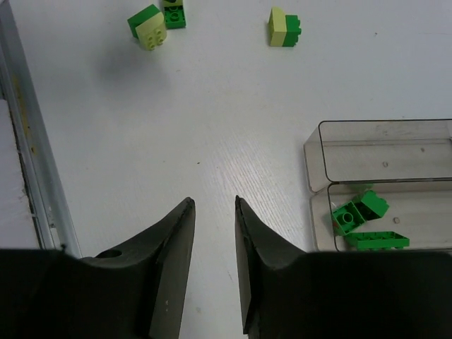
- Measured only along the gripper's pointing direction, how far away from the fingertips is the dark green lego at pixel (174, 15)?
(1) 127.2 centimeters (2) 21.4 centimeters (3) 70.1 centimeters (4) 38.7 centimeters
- 4
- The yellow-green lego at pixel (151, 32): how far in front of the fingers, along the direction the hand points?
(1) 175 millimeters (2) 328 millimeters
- 2
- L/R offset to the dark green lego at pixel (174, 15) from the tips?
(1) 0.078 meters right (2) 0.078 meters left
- 2
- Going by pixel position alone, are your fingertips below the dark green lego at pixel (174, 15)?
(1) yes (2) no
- 1
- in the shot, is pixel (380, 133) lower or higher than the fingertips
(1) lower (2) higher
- 2
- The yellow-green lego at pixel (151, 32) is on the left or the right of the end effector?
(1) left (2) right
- 1
